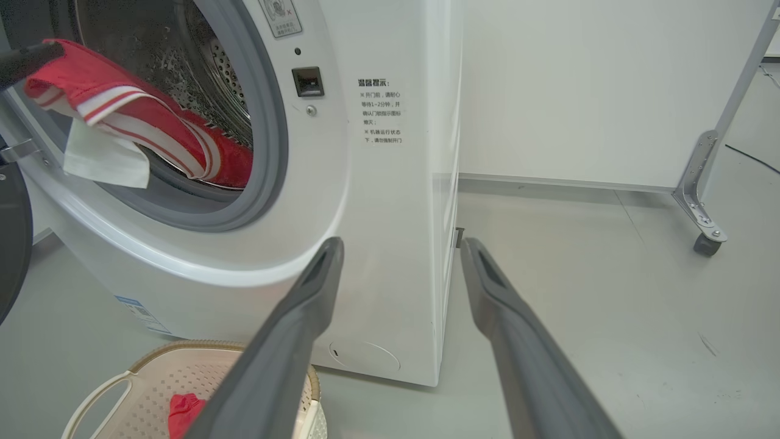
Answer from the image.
Any idea how wide the white label located at (103, 158) is?
Options: 0.6 cm | 2.1 cm | 1.1 cm | 4.2 cm
4.2 cm

Report the point-to-point distance between the white label located at (103, 158) and the castor located at (701, 240).
Options: 103.6 cm | 174.6 cm
103.6 cm

Between the white label located at (103, 158) and the castor located at (701, 240), which is nearer the lens?
Options: the castor | the white label
the white label

